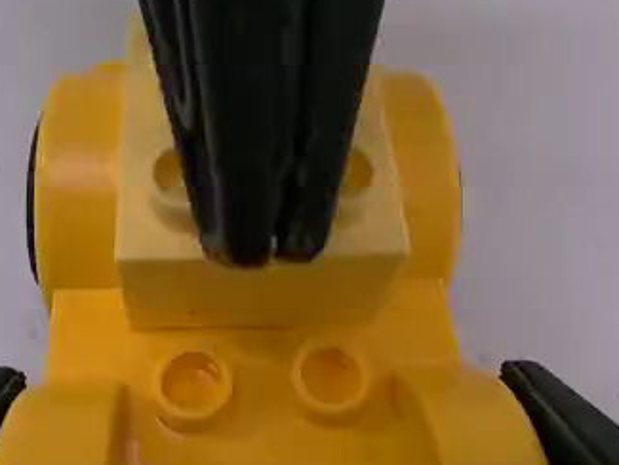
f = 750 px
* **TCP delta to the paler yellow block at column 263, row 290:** Left 1mm, up 19mm and back 1mm.
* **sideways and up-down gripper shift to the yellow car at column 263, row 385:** Left 1mm and up 8mm.
